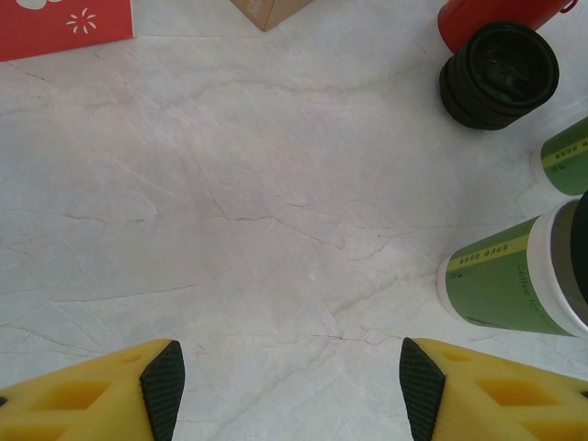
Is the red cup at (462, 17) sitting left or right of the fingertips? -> right
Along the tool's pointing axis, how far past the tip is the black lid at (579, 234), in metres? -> approximately 0.106 metres
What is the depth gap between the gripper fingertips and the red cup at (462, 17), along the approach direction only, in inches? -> approximately 14.0 inches
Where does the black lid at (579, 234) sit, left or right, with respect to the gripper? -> right
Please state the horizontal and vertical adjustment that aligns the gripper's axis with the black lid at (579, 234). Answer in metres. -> right by 0.160 metres, down by 0.021 metres
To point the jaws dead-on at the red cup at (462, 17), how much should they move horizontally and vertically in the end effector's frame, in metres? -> right by 0.180 metres, up by 0.100 metres
